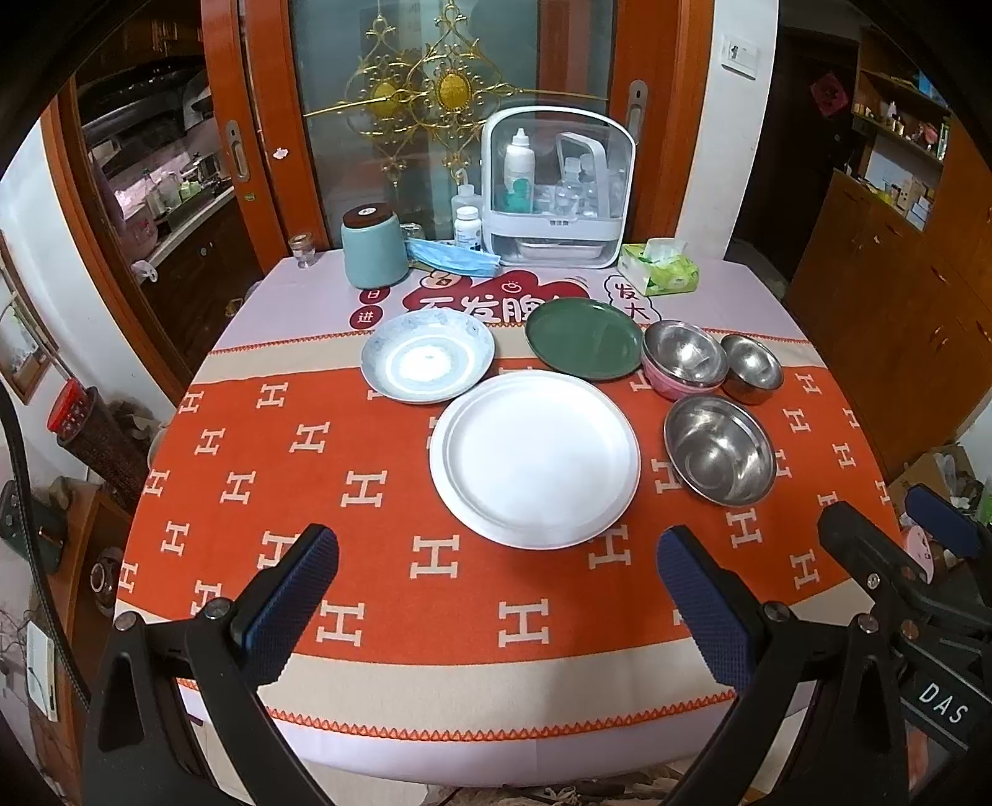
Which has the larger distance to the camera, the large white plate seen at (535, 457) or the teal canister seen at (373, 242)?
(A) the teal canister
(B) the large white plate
(A) the teal canister

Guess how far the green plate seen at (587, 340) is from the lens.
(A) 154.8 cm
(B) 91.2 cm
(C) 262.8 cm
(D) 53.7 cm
(D) 53.7 cm

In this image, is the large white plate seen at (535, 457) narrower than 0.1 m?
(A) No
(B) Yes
(A) No

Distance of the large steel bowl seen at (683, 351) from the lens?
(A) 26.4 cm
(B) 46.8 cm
(B) 46.8 cm

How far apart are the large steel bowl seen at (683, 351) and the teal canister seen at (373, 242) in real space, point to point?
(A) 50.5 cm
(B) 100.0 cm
(A) 50.5 cm

